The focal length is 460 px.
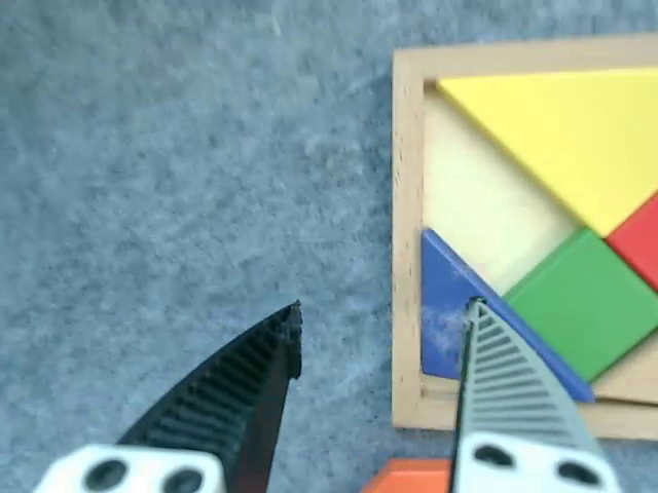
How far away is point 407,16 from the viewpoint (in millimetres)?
151

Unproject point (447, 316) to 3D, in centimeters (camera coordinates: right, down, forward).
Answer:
(3.7, 2.2, 14.7)

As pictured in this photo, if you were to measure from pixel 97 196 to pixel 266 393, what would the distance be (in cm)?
11.2

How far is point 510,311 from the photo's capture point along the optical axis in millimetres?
143

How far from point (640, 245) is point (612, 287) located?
0.047 ft

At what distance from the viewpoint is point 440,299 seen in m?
0.146

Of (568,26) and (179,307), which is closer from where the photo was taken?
(568,26)

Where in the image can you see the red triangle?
(637, 240)

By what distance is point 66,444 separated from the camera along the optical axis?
17.7cm

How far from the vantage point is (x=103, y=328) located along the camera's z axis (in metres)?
0.172

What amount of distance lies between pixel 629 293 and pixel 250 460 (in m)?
0.118

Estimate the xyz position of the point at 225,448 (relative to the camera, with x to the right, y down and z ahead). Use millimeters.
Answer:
(-18, 35, 80)

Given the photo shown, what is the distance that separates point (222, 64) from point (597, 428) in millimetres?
169

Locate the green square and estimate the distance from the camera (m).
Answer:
(587, 304), 0.139 m

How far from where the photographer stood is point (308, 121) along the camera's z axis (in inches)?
6.19

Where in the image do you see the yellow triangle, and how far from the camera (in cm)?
[559, 129], 13.8 cm

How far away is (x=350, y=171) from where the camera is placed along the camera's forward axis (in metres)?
0.157

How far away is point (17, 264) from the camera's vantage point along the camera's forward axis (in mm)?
176
